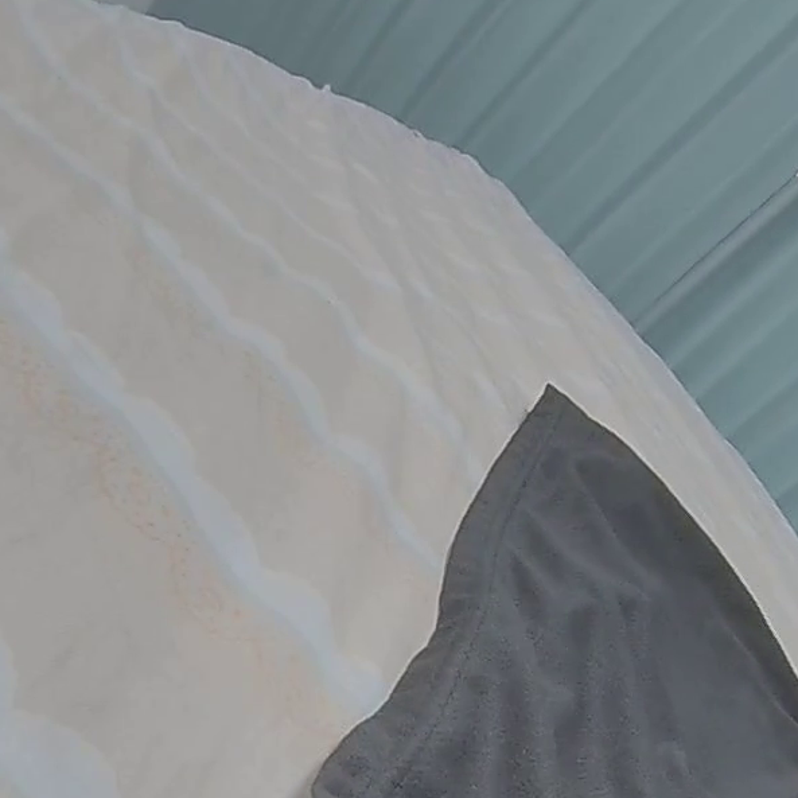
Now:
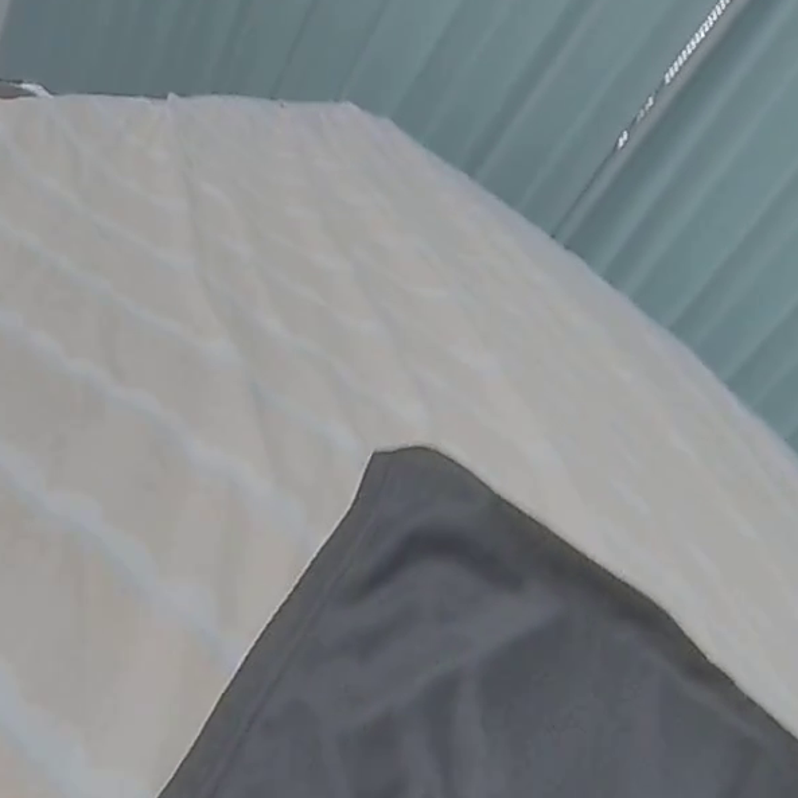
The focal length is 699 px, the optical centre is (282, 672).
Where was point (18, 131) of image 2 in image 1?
[198, 55]
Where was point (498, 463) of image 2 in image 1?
hidden
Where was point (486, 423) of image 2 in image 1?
hidden
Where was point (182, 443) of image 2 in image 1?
[352, 331]
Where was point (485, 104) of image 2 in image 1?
[588, 192]
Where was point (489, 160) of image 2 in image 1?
[581, 246]
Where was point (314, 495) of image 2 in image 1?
[469, 422]
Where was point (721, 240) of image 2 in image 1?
[788, 364]
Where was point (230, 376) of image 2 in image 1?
[391, 301]
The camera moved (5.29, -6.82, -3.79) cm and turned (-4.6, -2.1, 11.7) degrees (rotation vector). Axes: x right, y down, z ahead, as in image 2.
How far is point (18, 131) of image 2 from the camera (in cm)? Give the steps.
Match in image 1: (198, 55)
Lens distortion: too large to triangulate
Depth ≈ 41.6 cm
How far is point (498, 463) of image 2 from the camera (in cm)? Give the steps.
Match in image 1: hidden, so can't triangulate
Depth ≈ 42.5 cm
